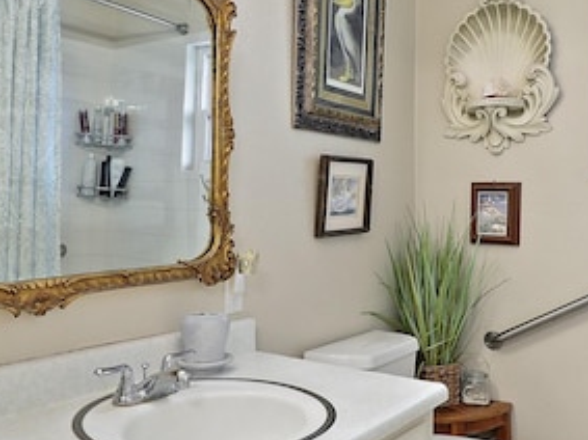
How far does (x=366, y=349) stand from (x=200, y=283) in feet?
2.11

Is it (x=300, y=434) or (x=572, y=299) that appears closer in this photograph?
(x=300, y=434)

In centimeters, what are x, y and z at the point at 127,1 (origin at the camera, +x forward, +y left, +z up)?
(136, 36, 47)

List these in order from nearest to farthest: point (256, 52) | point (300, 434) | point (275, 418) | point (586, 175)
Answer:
point (300, 434), point (275, 418), point (256, 52), point (586, 175)

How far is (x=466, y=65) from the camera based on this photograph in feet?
8.03

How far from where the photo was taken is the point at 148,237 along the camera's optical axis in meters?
1.42

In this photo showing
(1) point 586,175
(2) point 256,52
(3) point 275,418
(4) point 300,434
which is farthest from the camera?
(1) point 586,175

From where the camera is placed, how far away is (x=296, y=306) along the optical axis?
1901mm

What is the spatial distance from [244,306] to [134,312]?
14.8 inches

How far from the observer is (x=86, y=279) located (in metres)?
1.27

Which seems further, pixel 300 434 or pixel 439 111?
pixel 439 111

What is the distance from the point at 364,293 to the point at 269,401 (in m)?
1.00

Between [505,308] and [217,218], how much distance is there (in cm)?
129

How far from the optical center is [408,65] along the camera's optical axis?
2.51 metres

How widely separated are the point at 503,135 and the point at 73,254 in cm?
168

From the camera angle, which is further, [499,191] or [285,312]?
[499,191]

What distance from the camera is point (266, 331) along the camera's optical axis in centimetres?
179

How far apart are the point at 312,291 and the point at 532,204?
0.92m

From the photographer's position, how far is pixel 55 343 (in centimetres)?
123

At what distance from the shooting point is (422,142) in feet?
8.37

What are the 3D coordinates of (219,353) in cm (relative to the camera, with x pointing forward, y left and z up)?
(144, 17, -30)

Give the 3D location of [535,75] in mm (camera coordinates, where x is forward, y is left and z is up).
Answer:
(2273, -853, 513)

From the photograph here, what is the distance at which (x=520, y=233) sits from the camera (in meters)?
2.34
